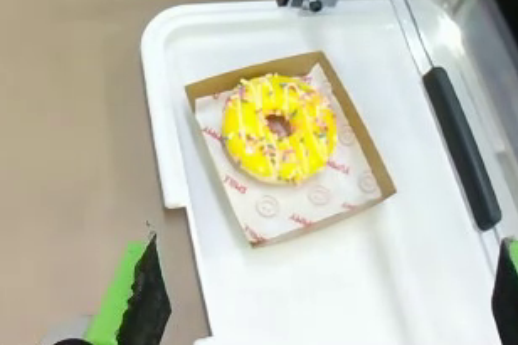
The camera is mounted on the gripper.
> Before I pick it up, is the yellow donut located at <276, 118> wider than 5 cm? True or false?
True.
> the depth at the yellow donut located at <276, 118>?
About 48.6 cm.
